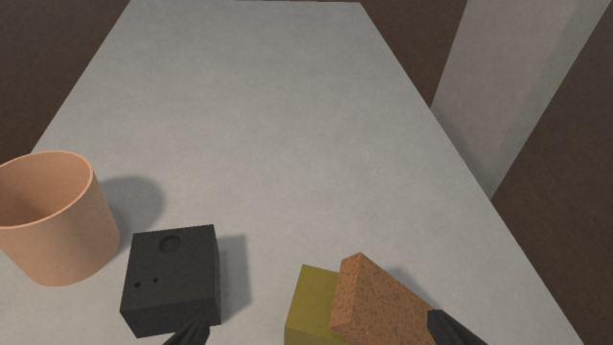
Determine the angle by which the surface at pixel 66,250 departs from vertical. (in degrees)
2
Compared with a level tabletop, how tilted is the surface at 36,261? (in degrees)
88
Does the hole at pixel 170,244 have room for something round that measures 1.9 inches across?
No.
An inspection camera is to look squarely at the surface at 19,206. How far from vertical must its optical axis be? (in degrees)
88
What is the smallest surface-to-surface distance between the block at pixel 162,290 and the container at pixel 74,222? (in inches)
2.0
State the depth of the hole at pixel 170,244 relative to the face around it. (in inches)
0.3
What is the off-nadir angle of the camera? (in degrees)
47
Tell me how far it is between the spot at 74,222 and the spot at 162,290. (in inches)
5.4
